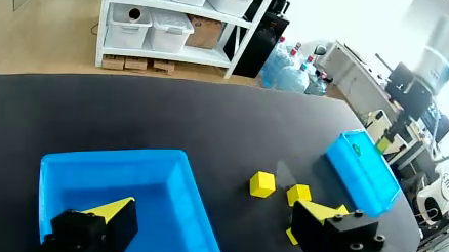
The yellow cube seen at x=261, y=184 — how wide is it in reality (centimeters)? No need to be exact.
around 4 cm

how far away is the yellow cube seen at x=261, y=184 from the camera in this shot
Use centimeters. No need to be exact.
around 32 cm

